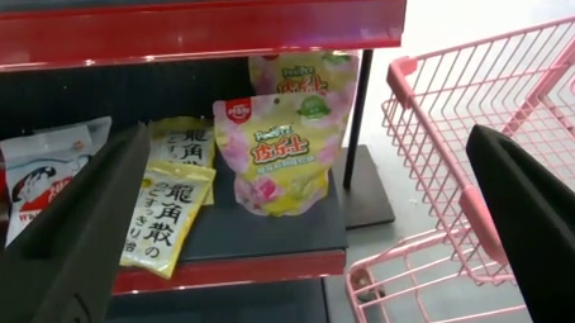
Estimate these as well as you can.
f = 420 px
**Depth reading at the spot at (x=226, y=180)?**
27.0 inches

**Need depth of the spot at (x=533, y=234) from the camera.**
3.8 inches

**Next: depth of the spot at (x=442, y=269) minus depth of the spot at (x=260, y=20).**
31.6 inches

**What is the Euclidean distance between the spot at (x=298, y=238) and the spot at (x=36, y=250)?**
21.8 inches

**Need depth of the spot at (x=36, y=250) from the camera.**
3.1 inches

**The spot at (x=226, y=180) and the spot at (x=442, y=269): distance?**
27.3 inches

